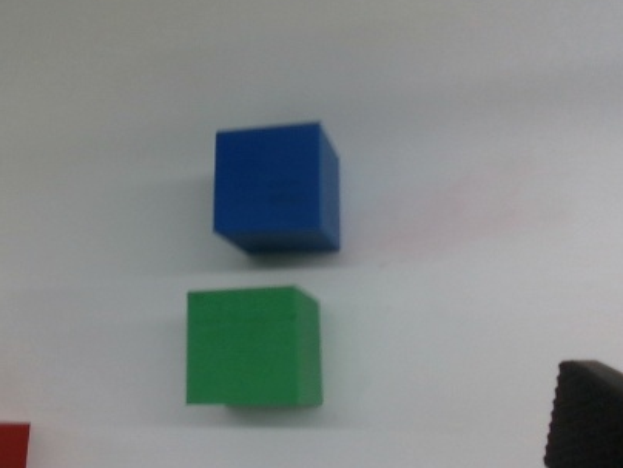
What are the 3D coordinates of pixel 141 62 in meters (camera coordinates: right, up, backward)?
(-0.102, 0.103, -0.412)

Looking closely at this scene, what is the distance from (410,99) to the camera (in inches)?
14.59

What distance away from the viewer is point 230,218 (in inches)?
12.37

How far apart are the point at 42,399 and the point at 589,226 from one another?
28.7cm

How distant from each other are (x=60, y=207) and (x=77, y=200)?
0.011 m

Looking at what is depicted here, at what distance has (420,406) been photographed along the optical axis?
330mm

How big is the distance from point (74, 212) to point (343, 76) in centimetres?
16.9

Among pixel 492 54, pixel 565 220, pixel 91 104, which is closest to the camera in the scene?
pixel 565 220

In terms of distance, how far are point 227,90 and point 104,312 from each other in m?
0.143

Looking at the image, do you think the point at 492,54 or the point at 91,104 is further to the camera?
the point at 91,104

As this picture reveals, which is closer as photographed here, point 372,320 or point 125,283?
point 372,320

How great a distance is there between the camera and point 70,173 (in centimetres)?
39.7

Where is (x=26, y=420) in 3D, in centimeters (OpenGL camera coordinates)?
(-15.2, -10.0, -36.1)

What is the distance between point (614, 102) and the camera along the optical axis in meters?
0.349

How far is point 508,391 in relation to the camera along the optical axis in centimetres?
32.5

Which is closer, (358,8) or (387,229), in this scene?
(387,229)

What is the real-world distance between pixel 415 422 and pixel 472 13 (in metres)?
0.210

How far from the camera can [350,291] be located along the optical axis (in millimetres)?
349

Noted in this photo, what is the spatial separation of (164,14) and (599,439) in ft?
1.226

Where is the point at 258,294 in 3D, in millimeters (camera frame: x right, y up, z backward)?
(-23, -26, -299)

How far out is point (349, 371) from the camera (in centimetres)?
34.0

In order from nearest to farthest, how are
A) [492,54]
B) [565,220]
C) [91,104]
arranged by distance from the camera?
[565,220] < [492,54] < [91,104]

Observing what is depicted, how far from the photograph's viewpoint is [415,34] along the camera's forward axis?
0.381m
